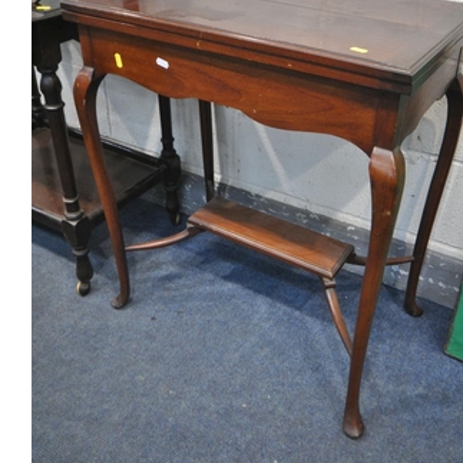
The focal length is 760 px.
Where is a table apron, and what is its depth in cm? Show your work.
Position in the image: (247, 86)
Edge pixels: (80, 43), (396, 123)
Apparent span = sqrt((396 - 80)**2 + (123 - 43)**2) = 326 px
Physical span ~ 51.2 cm
Depth = focal length * physical span / apparent span = 760 * 51.2 / 326 = 119.4 cm
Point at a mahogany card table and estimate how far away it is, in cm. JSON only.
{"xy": [285, 89], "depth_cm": 116.0}
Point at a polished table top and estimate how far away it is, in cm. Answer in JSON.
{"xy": [291, 19], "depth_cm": 123.3}
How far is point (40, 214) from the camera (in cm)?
169.5
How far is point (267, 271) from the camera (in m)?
1.788
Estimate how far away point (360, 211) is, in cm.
169.9
